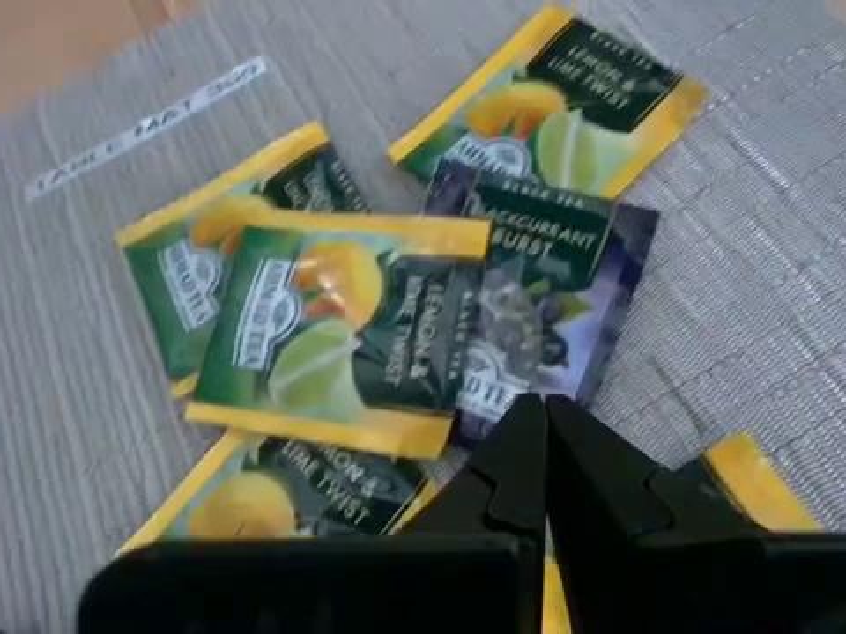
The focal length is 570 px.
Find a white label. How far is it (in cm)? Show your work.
Position in the image: (210, 94)
Endpoints: (27, 193), (266, 63)
Apparent span = sqrt((266 - 27)**2 + (193 - 63)**2) = 272 px
Actual span ~ 9.8 cm
Depth = focal length * actual span / apparent span = 570 * 9.8 / 272 = 20.5 cm
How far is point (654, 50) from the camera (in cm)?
17.8
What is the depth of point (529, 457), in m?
0.077
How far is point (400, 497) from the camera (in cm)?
14.0
